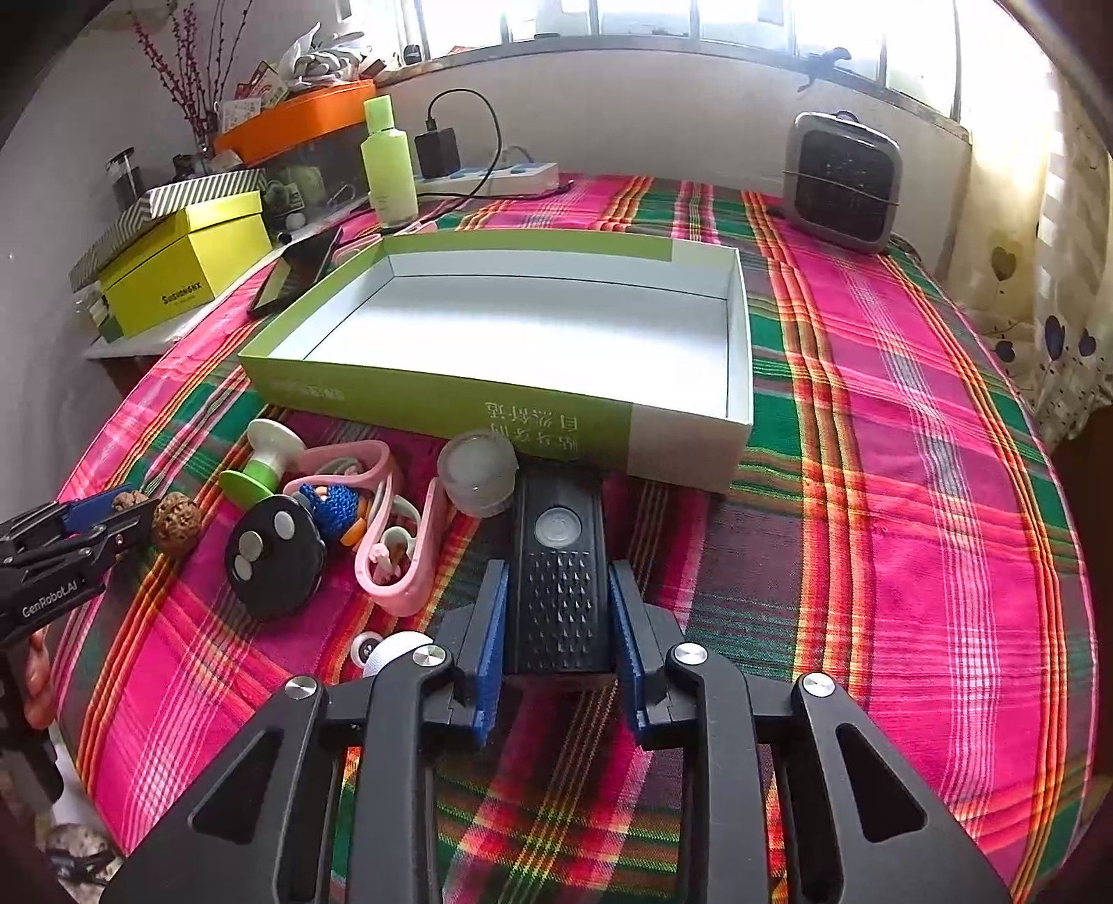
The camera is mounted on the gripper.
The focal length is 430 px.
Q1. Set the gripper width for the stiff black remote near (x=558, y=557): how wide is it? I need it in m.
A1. around 0.025m

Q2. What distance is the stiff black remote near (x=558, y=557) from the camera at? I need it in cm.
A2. around 11.3cm

